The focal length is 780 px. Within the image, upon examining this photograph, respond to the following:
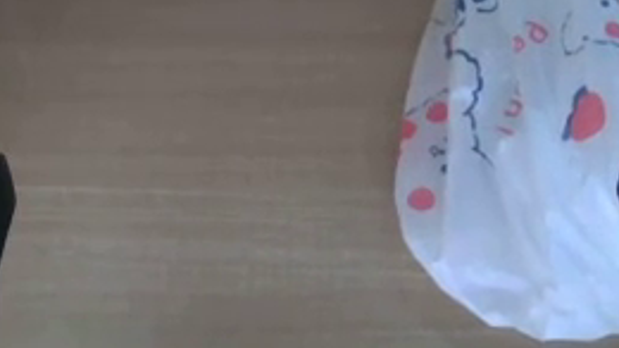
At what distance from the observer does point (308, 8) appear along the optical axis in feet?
2.090

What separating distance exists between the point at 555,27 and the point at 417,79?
0.120m

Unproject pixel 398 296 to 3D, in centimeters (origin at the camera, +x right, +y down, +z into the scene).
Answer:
(5.2, 7.6, 48.9)

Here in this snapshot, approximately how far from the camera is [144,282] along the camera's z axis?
0.477 metres

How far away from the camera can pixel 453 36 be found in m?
0.524

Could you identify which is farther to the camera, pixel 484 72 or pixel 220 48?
pixel 220 48

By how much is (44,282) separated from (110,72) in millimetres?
177

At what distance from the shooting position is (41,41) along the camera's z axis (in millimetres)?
590

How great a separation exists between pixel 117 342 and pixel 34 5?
0.297 meters

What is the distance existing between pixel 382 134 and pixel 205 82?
0.133 m

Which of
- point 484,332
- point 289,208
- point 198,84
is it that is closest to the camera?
point 484,332

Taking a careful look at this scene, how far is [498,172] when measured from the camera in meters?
0.469

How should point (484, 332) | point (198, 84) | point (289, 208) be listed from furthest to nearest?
point (198, 84), point (289, 208), point (484, 332)

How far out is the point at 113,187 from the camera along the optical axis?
0.517m

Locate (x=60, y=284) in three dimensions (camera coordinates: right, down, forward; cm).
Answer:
(-15.3, 6.8, 47.0)

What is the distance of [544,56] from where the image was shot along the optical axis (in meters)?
0.456

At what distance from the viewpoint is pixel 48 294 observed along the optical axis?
0.466 m

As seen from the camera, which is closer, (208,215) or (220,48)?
(208,215)

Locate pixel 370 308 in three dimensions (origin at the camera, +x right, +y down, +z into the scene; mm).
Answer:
(35, 82, 482)

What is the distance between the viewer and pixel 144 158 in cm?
53.3

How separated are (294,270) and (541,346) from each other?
152 millimetres

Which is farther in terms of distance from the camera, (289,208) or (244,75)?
(244,75)

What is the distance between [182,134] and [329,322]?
170 millimetres
